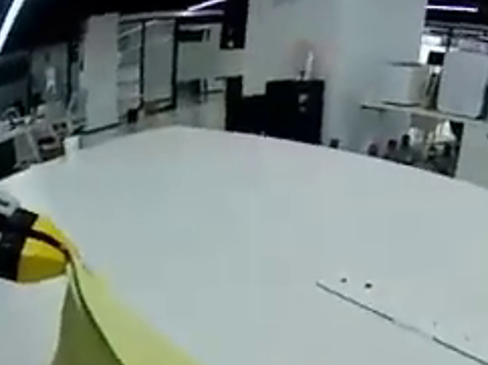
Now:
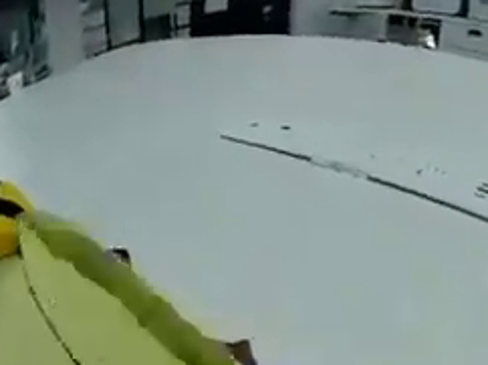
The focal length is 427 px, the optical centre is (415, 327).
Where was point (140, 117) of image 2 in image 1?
[240, 245]
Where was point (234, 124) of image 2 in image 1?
[329, 273]
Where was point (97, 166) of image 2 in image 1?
[224, 295]
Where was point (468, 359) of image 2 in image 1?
out of view
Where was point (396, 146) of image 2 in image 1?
[452, 309]
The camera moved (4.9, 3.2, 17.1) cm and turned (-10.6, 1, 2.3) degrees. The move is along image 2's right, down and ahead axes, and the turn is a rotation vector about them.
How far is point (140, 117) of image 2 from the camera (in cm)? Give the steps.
In image 1: (240, 245)
Lens distortion: too large to triangulate
Estimated depth ≈ 38.2 cm
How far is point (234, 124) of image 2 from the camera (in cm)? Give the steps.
In image 1: (329, 273)
Lens distortion: too large to triangulate
Estimated depth ≈ 35.4 cm
